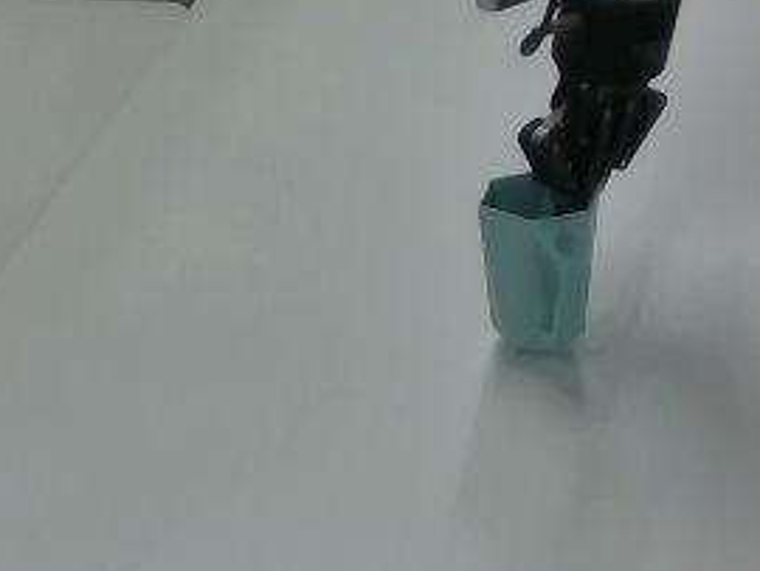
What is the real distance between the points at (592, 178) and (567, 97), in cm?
7.1
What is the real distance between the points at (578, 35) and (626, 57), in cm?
3.3
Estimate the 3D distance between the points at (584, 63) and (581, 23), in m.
0.03
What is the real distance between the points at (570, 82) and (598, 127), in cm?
4.0
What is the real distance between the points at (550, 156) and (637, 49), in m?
0.09
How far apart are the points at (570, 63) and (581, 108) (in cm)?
3.1
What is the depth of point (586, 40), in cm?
109.4
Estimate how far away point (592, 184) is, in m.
1.18
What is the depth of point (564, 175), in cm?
114.3
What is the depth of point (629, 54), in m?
1.09
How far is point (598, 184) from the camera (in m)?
1.18
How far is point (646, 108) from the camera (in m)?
1.17
